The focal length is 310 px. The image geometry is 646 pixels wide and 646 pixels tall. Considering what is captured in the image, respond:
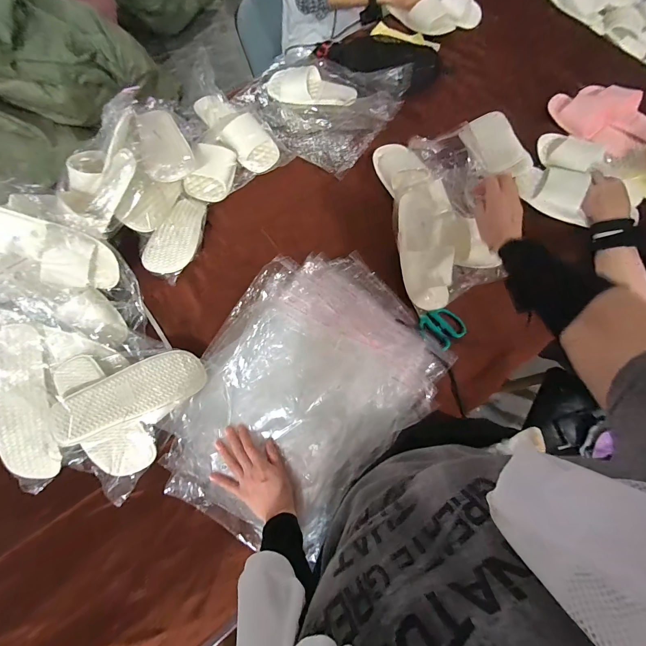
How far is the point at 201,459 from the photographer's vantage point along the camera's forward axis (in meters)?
0.558

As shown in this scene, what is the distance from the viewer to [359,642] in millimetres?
211

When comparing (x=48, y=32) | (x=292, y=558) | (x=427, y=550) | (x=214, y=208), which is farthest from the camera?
(x=48, y=32)

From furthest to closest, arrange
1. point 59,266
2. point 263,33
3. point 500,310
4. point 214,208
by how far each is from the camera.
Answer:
1. point 263,33
2. point 214,208
3. point 500,310
4. point 59,266

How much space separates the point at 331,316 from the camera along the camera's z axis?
0.614 m

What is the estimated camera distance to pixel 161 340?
2.096 feet

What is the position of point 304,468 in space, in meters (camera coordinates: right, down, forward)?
(-0.032, 0.256, 0.550)

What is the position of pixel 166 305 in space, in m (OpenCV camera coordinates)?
(-0.333, -0.038, 0.667)

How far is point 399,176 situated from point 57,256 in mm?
683

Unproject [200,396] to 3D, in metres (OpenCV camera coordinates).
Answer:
(-0.224, 0.135, 0.573)

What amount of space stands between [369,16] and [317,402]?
117.0cm

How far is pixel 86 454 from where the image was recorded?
1.748 ft

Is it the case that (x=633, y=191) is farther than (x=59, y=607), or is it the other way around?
(x=633, y=191)

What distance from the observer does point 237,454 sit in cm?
54.7

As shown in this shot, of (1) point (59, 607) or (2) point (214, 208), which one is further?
(2) point (214, 208)

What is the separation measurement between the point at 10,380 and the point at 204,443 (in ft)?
1.112

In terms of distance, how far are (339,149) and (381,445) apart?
27.43 inches

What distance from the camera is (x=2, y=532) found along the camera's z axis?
0.613m

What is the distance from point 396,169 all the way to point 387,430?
0.563 m

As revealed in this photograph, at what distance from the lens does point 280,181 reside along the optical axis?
74.8 cm

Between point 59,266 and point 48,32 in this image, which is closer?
point 59,266

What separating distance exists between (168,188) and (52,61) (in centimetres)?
106.2

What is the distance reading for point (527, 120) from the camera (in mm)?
882
